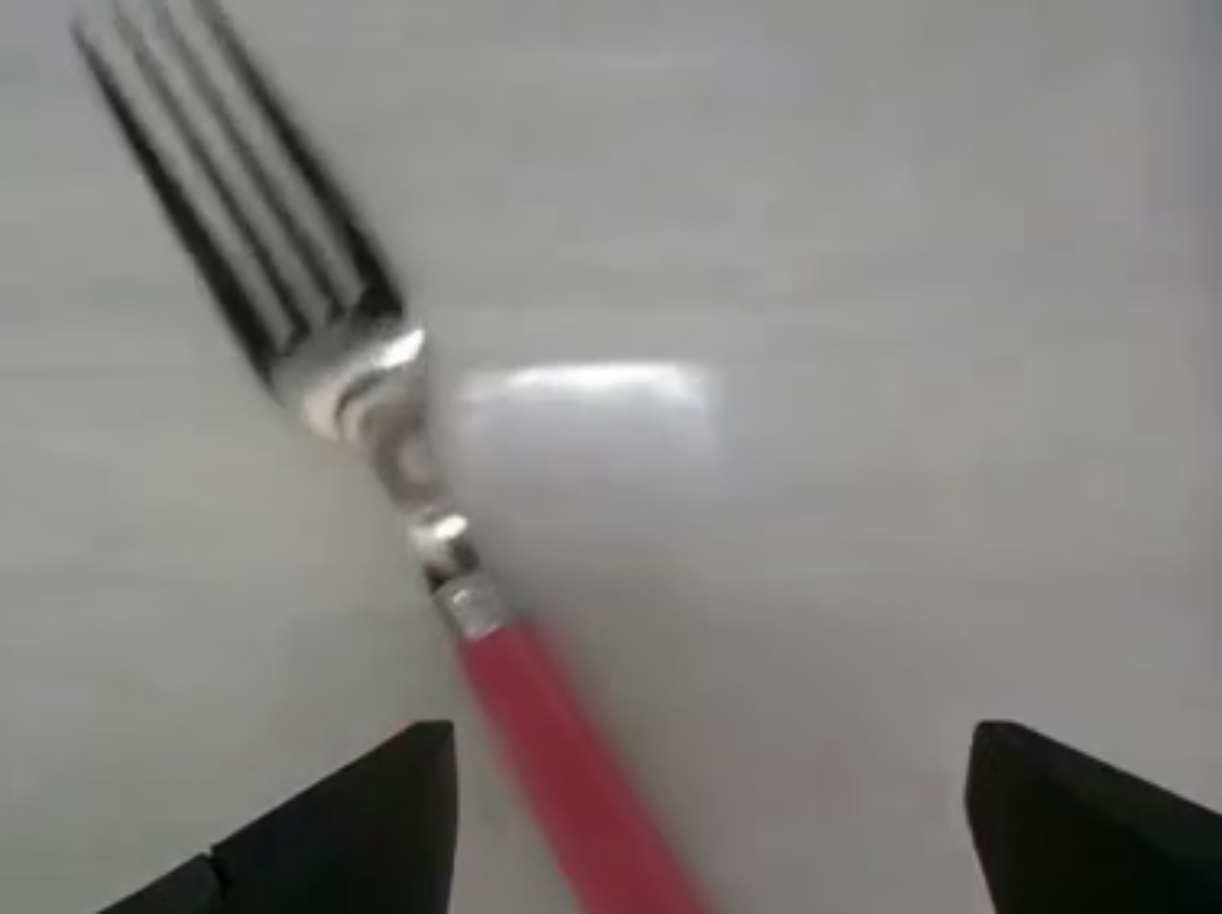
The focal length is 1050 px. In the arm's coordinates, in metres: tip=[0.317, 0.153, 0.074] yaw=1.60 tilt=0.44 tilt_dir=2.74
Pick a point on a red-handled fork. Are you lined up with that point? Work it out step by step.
Red-handled fork: pixel (549, 672)
Going straight down, the gripper lands at: (592, 719)
Offset right in the image ~ -0.008 m
Offset up in the image ~ 0.008 m
Image right, in the arm's axes = (cos(yaw), sin(yaw)) = (cos(1.60), sin(1.60)) = (-0.029, 1.000)
Image up, in the arm's axes = (-sin(yaw), cos(yaw)) = (-1.000, -0.029)
Move = offset right * image right + offset up * image up = -0.008 * (-0.029, 1.000) + 0.008 * (-1.000, -0.029) = (-0.008, -0.008) m
New position = tip + move = (0.317, 0.153) + (-0.008, -0.008) = (0.309, 0.145) m
Distance to move = sqrt((-0.008)**2 + (-0.008)**2) = 0.011 m
Lined up (within 0.02 m)? 0.011 < 0.02, so yes
